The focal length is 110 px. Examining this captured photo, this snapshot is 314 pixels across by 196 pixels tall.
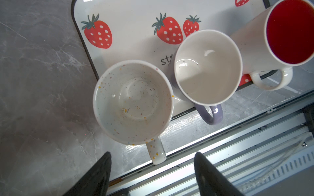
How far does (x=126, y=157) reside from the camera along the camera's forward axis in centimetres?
22.2

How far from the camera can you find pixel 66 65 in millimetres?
212

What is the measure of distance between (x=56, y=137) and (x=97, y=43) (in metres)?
0.189

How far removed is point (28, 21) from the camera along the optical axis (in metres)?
0.207

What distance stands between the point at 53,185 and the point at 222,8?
47.2cm

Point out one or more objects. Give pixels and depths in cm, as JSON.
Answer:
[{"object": "speckled cup", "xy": [134, 101], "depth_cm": 20.6}]

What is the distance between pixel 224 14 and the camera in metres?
0.223

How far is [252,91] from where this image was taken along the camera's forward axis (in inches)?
9.19

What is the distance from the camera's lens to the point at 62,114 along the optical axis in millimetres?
214

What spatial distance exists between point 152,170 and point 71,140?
17.1 centimetres

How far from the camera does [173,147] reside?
22.8 centimetres

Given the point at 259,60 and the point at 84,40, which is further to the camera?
the point at 84,40

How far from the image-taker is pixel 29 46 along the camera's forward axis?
20.8 centimetres

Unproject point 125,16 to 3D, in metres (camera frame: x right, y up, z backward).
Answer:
(-0.053, 0.144, -0.212)

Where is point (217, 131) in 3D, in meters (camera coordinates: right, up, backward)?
(0.137, -0.070, -0.232)

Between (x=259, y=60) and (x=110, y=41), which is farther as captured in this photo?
(x=110, y=41)

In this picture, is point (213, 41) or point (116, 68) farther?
point (213, 41)

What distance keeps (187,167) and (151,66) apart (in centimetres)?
21.8
